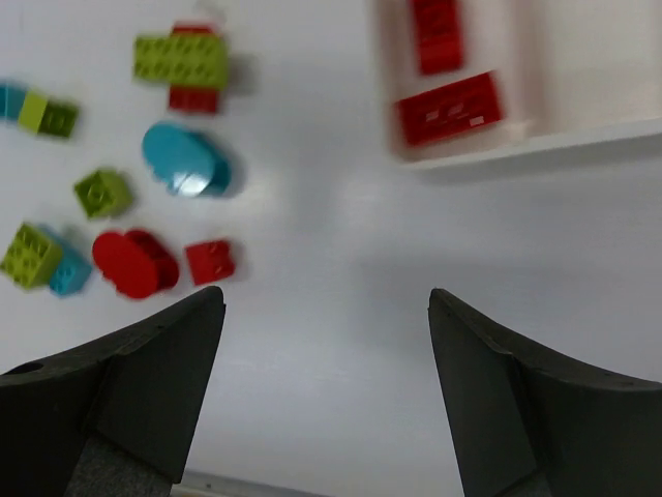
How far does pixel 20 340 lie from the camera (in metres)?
0.37

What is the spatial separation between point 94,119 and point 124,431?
33.5 cm

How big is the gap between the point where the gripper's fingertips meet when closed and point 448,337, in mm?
48

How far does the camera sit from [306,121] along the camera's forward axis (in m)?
0.30

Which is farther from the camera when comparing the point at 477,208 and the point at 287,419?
the point at 287,419

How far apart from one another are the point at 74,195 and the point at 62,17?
147 mm

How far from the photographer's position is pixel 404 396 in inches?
12.25

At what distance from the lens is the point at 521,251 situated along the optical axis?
28.6 centimetres

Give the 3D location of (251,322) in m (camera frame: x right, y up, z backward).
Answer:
(-0.071, -0.062, -0.329)

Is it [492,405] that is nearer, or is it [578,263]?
[492,405]

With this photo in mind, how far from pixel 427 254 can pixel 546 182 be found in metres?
0.10

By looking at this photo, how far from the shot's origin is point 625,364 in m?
0.28

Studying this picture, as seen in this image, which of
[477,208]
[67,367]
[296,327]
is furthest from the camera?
[296,327]

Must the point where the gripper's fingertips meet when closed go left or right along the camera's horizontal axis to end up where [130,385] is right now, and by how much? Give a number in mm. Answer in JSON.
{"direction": "left", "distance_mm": 38}

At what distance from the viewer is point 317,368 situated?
1.057ft

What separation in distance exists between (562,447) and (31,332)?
0.45 m

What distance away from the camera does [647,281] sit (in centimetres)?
27.2

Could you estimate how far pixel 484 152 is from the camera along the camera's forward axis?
200mm

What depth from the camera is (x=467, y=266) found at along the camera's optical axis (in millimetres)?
294

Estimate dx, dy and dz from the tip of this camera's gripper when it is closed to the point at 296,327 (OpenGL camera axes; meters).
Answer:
(-0.029, -0.046, -0.173)

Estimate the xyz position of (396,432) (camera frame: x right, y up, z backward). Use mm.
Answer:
(44, -146, -315)

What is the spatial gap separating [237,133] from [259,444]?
256mm

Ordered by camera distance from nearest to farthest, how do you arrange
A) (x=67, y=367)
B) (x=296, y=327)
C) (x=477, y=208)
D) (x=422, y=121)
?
(x=67, y=367), (x=422, y=121), (x=477, y=208), (x=296, y=327)

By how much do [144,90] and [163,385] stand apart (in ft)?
0.99

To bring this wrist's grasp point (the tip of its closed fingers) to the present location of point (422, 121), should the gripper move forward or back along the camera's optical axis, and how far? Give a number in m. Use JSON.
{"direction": "forward", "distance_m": 0.119}

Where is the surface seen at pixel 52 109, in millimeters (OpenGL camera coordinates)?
(-230, 109, -321)

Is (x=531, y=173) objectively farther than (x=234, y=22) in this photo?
No
